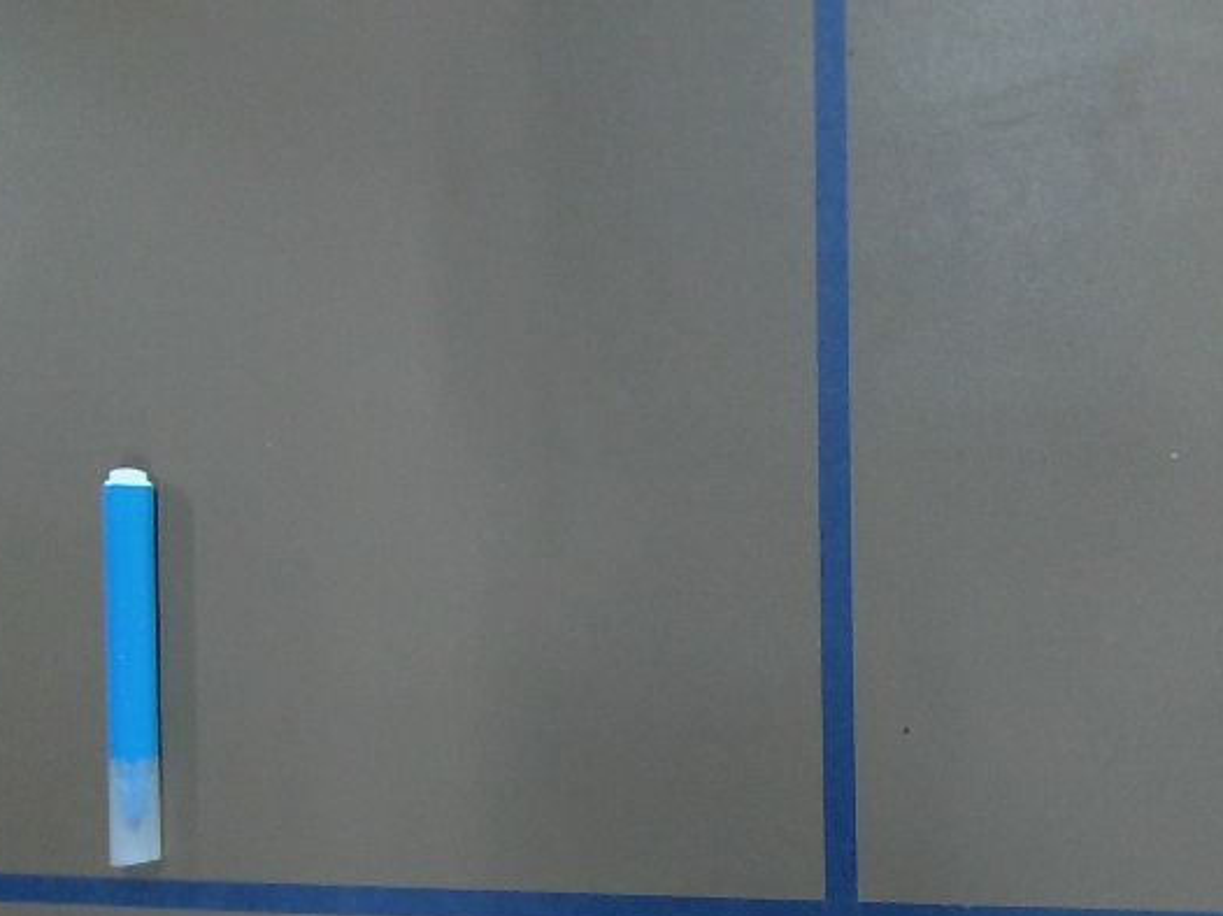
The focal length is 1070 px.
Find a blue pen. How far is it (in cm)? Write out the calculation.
Pixel: (129, 675)
Opposite edges: (128, 468), (137, 865)
Size in pixels = √((137 − 128)² + (865 − 468)²) = 397 px
Actual size ≈ 13.6 cm
Distance from the camera = focal length × actual size ÷ size in pixels = 1070 × 13.6 ÷ 397 = 36.7 cm
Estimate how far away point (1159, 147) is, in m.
0.328
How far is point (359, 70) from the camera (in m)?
0.372
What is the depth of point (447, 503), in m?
0.359
